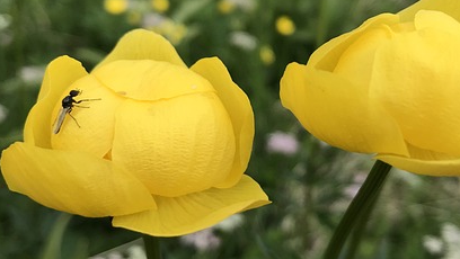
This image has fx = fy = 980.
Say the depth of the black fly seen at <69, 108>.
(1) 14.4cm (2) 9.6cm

1

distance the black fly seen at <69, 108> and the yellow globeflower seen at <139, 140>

1.2cm.

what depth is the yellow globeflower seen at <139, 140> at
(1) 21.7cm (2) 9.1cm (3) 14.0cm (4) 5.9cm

3

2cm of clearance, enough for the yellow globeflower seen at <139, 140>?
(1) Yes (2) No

2

